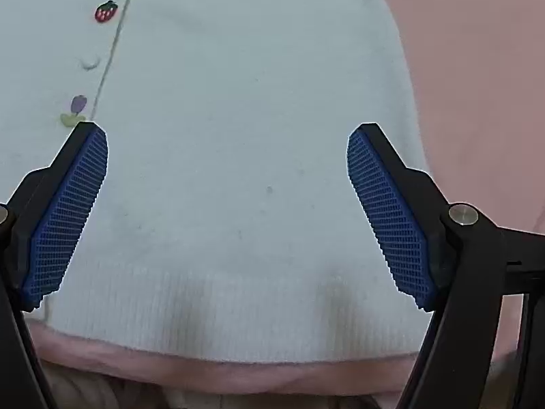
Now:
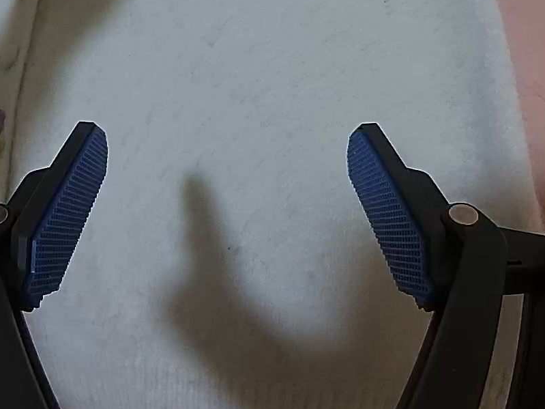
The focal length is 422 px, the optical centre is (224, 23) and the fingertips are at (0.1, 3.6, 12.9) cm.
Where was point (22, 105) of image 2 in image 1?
[101, 96]
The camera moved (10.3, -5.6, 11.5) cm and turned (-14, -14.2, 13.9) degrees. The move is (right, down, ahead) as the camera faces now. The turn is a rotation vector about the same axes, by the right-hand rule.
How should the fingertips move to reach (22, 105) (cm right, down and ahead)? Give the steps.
Match in image 1: (101, 96)
Lens distortion: too large to triangulate
Depth by eye: about 21.1 cm
Right of the camera: about -11.2 cm
Down from the camera: about 4.6 cm
From the fingertips = (right, down, depth) - fingertips = (-11.2, 4.6, 21.1) - (0.1, 3.6, 12.9) = (-11.3, 1.0, 8.2) cm
Between the fingers? no
